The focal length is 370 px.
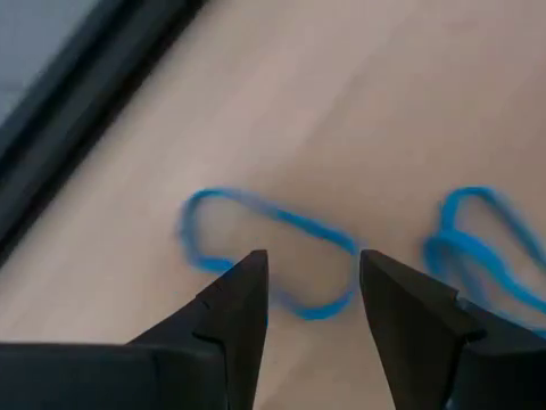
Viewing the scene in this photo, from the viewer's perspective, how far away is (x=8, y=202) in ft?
0.406

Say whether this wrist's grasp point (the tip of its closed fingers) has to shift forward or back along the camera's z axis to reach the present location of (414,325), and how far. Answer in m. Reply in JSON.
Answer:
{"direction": "back", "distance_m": 0.036}

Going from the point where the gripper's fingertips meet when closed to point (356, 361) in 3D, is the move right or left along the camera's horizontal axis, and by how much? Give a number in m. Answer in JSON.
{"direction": "right", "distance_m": 0.020}

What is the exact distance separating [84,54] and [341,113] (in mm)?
90

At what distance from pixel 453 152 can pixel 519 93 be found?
3.3 centimetres

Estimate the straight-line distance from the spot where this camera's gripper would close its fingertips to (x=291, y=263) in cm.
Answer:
3.0

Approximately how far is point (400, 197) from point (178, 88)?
0.303ft

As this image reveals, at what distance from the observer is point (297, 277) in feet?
0.455

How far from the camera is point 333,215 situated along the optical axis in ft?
0.452

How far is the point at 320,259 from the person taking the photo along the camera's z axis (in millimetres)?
138

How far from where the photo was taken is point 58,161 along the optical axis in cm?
12.6

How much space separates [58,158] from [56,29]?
1.94 inches

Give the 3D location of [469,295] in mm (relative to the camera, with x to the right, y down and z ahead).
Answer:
(75, 35, 138)

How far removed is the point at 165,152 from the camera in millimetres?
138

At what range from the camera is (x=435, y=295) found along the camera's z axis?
0.075 metres

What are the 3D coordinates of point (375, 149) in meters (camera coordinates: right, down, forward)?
(0.038, -0.020, 0.137)

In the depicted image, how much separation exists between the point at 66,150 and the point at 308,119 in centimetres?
8.5

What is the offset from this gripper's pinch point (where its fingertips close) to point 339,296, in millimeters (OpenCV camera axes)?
(13, 14, 29)

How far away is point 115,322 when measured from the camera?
14.0 cm

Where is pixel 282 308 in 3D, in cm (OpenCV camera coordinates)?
(0.4, 3.9, 13.9)

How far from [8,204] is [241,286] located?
9.4 cm

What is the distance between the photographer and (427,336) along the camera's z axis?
0.222ft
